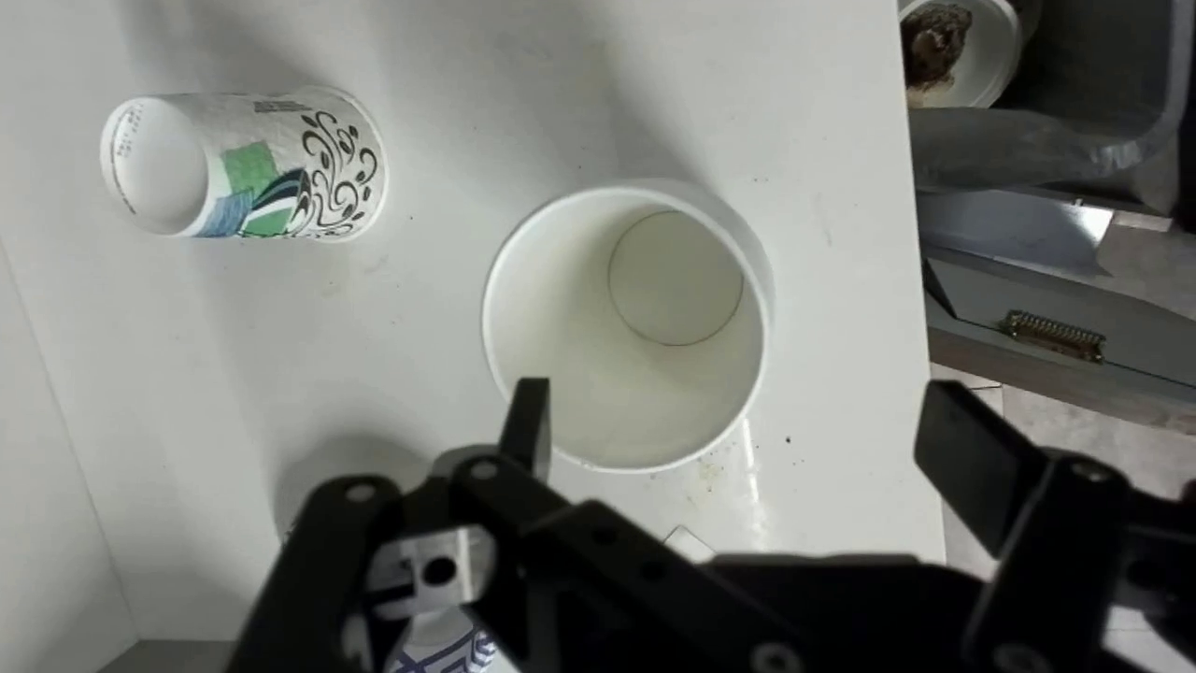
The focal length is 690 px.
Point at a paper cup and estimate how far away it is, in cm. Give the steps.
Pixel: (230, 164)
Endpoints: (243, 94), (243, 236)
Span in pixels = 236 - 94 = 142 px
True span: about 6.7 cm
Depth = focal length * true span / span in pixels = 690 * 6.7 / 142 = 32.6 cm
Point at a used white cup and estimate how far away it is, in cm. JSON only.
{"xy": [629, 286], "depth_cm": 36.1}
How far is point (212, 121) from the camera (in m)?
0.297
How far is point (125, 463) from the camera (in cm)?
50.4
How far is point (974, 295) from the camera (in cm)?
47.7
